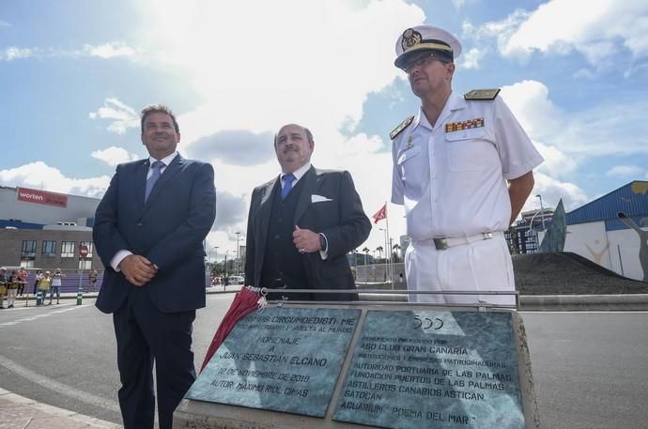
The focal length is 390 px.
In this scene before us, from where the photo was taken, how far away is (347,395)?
1.42 m

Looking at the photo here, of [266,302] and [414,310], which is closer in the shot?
[414,310]

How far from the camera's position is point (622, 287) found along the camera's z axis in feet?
41.8

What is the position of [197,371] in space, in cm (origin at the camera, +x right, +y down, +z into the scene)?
(-143, 178, 445)

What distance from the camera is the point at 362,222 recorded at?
8.13ft

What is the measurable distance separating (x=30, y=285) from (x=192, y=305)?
1330 inches

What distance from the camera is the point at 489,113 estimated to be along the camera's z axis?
206cm

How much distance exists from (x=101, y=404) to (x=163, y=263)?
2109mm

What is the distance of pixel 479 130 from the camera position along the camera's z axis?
2008 millimetres

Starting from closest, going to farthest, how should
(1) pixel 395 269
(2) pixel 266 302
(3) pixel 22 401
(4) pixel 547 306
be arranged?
1. (2) pixel 266 302
2. (3) pixel 22 401
3. (4) pixel 547 306
4. (1) pixel 395 269

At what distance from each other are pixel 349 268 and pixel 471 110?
3.77 ft

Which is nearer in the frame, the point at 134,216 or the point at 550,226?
the point at 134,216

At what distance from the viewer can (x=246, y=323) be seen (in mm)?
1948

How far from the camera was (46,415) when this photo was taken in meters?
2.97

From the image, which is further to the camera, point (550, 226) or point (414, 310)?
point (550, 226)

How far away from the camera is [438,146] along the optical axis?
2.07 meters

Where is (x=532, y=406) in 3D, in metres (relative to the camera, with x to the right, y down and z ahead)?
(0.66, 0.61, 1.25)

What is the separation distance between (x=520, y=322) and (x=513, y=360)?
0.65 ft

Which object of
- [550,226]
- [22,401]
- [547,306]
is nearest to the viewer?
[22,401]

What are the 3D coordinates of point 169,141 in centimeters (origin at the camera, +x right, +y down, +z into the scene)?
(-103, -49, 261)

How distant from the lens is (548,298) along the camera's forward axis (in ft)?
34.4

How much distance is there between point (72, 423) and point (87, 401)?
781mm

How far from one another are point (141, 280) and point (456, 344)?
164 centimetres
